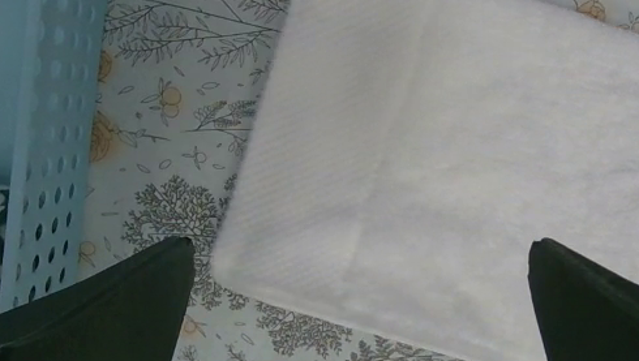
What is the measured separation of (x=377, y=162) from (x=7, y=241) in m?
0.18

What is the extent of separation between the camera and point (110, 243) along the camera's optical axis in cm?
32.3

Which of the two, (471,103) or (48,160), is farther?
(471,103)

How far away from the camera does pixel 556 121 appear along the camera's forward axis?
0.31 m

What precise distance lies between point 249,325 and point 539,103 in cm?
20.8

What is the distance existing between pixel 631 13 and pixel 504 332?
0.649ft

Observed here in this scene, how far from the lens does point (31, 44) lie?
23.0 cm

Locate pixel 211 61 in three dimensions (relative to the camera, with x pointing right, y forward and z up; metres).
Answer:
(-0.058, 0.311, 0.065)

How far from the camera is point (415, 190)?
0.32 metres

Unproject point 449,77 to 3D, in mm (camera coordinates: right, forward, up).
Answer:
(73, 307, 57)

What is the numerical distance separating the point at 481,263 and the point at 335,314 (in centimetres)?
8.9

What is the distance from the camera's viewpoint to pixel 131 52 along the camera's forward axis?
312 millimetres

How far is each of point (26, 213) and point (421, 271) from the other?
200 mm

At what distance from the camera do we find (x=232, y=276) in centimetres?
32.1

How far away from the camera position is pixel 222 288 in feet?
1.07

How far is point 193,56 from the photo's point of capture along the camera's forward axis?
311 mm

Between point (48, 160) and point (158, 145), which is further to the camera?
point (158, 145)

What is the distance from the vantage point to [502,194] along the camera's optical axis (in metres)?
0.31

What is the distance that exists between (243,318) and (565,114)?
21.8 centimetres

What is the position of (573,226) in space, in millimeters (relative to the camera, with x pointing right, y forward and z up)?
(147, 313, -27)

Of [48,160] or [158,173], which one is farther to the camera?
[158,173]
